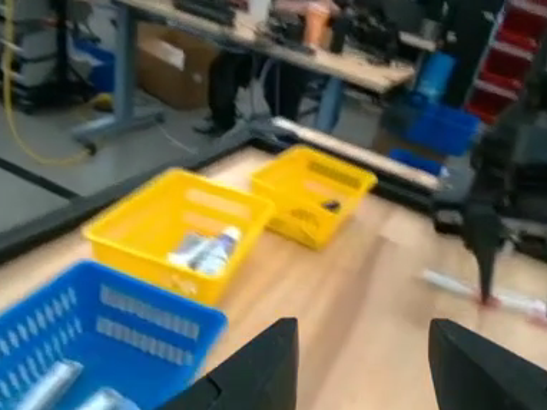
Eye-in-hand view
The lateral shift required before the jaws line up with the slim silvery tube at 42,396 is 18.1 centimetres left.
In the pointing direction, the distance still to close between the jaws and the slim silvery tube at 42,396 is 13.6 centimetres.
